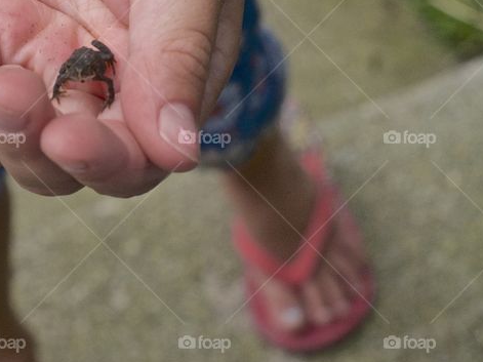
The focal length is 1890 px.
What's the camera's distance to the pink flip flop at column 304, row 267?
1.311 m.

